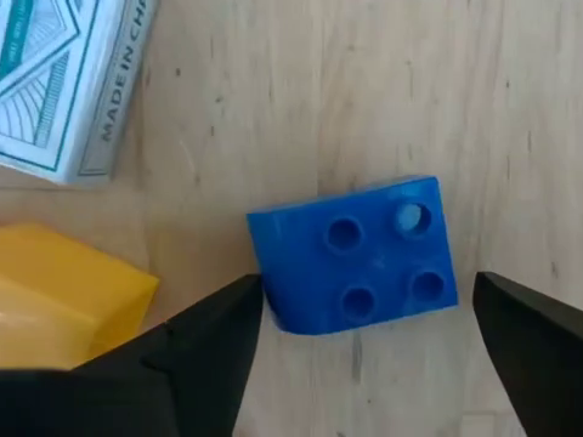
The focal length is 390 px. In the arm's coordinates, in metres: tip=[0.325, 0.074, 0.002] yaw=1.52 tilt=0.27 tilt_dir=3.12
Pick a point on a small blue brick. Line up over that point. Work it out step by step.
Small blue brick: pixel (357, 254)
Where the gripper would land: (366, 287)
Error right in the image ≈ -0.004 m
Error up in the image ≈ 0.013 m
Image right, in the arm's axes = (cos(yaw), sin(yaw)) = (cos(1.52), sin(1.52)) = (0.051, 0.999)
Image up, in the arm's axes = (-sin(yaw), cos(yaw)) = (-0.999, 0.051)
Move = error right × image right + error up × image up = -0.004 × (0.051, 0.999) + 0.013 × (-0.999, 0.051) = (-0.013, -0.003) m
Target = tip + move = (0.325, 0.074) + (-0.013, -0.003) = (0.312, 0.071) m
Length of the move = √((-0.013)² + (-0.003)²) = 0.013 m
Lined up before moving (within 0.02 m)? 0.013 < 0.02, so yes
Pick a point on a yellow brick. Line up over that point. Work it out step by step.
Yellow brick: pixel (35, 304)
Where the gripper would land: (366, 287)
Error right in the image ≈ -0.068 m
Error up in the image ≈ 0.005 m (measured parallel to the ground, though from here the point appears below the landing spot)
Image right, in the arm's axes = (cos(yaw), sin(yaw)) = (cos(1.52), sin(1.52)) = (0.051, 0.999)
Image up, in the arm's axes = (-sin(yaw), cos(yaw)) = (-0.999, 0.051)
Move = error right × image right + error up × image up = -0.068 × (0.051, 0.999) + 0.005 × (-0.999, 0.051) = (-0.008, -0.068) m
Target = tip + move = (0.325, 0.074) + (-0.008, -0.068) = (0.317, 0.006) m
Length of the move = √((-0.008)² + (-0.068)²) = 0.068 m
Lined up before moving (within 0.02 m)? 0.068 ≥ 0.02, so no
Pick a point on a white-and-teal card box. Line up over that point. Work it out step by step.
White-and-teal card box: pixel (35, 73)
Where the gripper would land: (366, 287)
Error right in the image ≈ -0.072 m
Error up in the image ≈ 0.051 m
Image right, in the arm's axes = (cos(yaw), sin(yaw)) = (cos(1.52), sin(1.52)) = (0.051, 0.999)
Image up, in the arm's axes = (-sin(yaw), cos(yaw)) = (-0.999, 0.051)
Move = error right × image right + error up × image up = -0.072 × (0.051, 0.999) + 0.051 × (-0.999, 0.051) = (-0.055, -0.069) m
Target = tip + move = (0.325, 0.074) + (-0.055, -0.069) = (0.270, 0.005) m
Length of the move = √((-0.055)² + (-0.069)²) = 0.088 m
Lined up before moving (within 0.02 m)? 0.088 ≥ 0.02, so no
